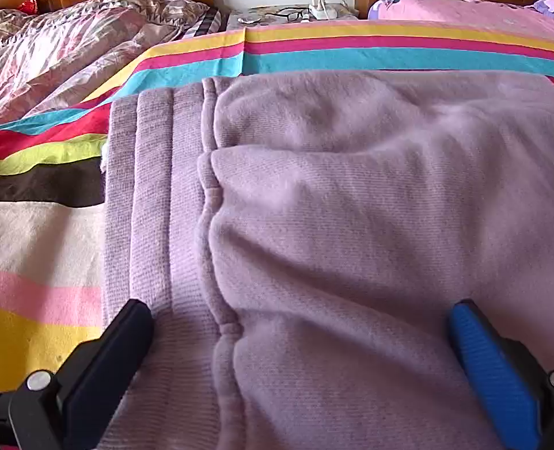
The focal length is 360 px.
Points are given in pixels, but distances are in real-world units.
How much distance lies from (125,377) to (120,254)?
0.190 feet

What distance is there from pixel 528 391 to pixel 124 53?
3.550ft

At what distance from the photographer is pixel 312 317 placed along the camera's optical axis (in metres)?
0.10

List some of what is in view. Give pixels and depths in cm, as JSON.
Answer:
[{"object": "crumpled floral quilt", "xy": [33, 54], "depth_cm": 93.7}, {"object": "pink pillow", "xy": [418, 2], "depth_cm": 93.9}, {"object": "nightstand", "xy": [292, 14], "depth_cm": 117.4}, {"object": "ribbed waistband", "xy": [153, 187], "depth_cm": 14.5}]

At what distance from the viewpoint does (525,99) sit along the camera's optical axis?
0.20m

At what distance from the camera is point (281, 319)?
103 mm

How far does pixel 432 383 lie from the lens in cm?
8.9

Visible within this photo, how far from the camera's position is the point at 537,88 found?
21.5 cm

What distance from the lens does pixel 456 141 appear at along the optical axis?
136 millimetres

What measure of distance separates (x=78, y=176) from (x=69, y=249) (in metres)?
0.07

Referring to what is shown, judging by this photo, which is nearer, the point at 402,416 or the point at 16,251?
the point at 402,416

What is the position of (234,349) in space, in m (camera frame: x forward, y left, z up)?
(0.102, 0.013, -0.037)

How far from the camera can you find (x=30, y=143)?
0.996ft

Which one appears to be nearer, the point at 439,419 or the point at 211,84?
the point at 439,419

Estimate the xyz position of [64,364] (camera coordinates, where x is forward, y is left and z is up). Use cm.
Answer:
(7.5, 5.6, -3.7)

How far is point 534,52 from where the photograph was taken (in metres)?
0.37

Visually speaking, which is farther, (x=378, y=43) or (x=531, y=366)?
(x=378, y=43)

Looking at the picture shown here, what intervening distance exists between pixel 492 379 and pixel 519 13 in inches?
60.08
